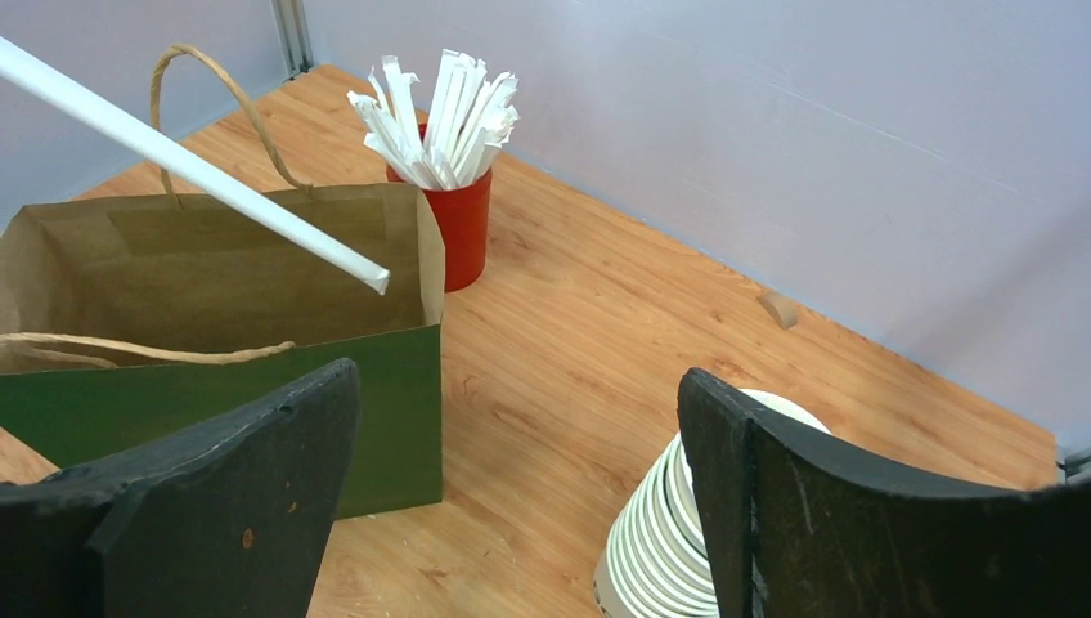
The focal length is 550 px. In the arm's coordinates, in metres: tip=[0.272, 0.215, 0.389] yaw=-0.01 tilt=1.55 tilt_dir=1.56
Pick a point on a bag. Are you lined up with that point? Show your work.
Bag: at (153, 271)
Going straight down, the gripper lands: below the picture
Gap right in the picture ~ -0.221 m
Gap up in the picture ~ 0.154 m
Picture right, in the arm's axes = (cos(yaw), sin(yaw)) = (cos(-0.01), sin(-0.01)) = (1.000, -0.010)
Picture up, in the arm's axes = (-sin(yaw), cos(yaw)) = (0.010, 1.000)
Move = gap right * picture right + gap up * picture up = -0.221 * (1.000, -0.010) + 0.154 * (0.010, 1.000) = (-0.219, 0.156) m
New position = tip + move = (0.272, 0.215) + (-0.219, 0.156) = (0.053, 0.371) m
Length of the move = sqrt((-0.219)**2 + 0.156**2) = 0.269 m
Lined up (within 0.02 m)? 0.269 >= 0.02, so no
